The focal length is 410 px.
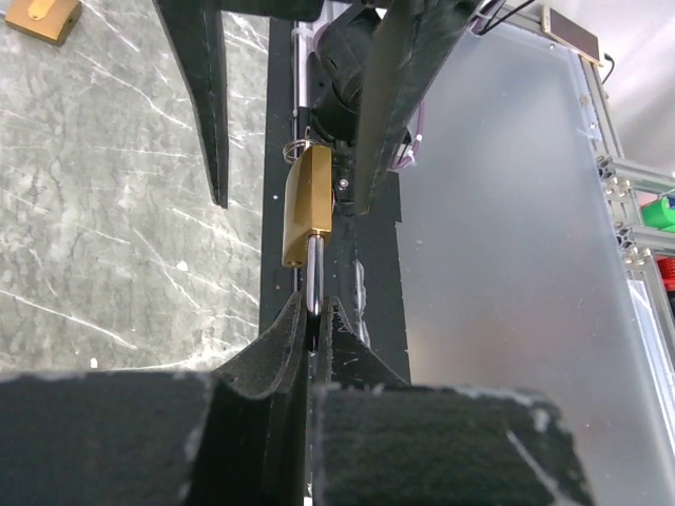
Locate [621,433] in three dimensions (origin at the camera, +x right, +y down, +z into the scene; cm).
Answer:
(35.5, 22.1, 50.7)

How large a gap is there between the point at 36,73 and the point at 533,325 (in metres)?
0.601

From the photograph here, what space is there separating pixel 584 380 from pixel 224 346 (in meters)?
0.442

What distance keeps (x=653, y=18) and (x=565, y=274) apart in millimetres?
652

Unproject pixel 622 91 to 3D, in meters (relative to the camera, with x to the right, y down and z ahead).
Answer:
(0.706, -0.405, 1.005)

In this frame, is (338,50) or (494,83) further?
(494,83)

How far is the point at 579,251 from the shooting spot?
585mm

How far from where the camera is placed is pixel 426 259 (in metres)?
0.479

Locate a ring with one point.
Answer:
(299, 151)

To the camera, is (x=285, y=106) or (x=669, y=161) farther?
(x=669, y=161)

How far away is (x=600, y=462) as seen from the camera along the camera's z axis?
1.577 ft

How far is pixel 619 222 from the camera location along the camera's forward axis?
63.8 cm

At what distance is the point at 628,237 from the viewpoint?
0.616 metres

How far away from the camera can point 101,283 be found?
0.352 meters

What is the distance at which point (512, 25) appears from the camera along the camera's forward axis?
2.321 feet

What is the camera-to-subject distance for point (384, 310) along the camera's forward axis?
17.23 inches

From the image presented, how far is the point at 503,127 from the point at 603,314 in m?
0.301

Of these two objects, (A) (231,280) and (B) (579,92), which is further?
(B) (579,92)
